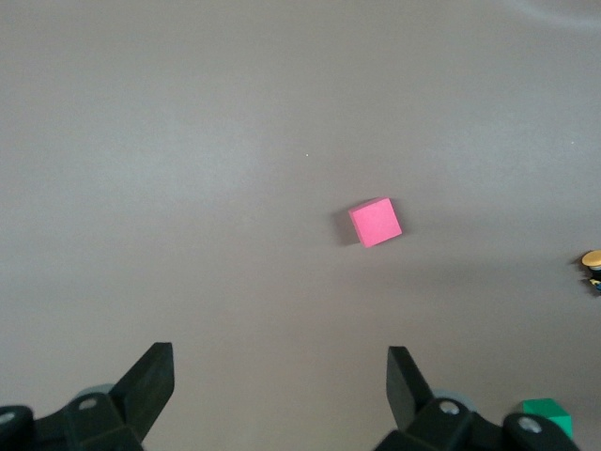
I need the width of the pink cube at (374,218). Give it in mm.
Answer: 62
I'm wondering how far the pink cube at (374,218) is from the green cube at (546,408). Give it in mm.
Answer: 449
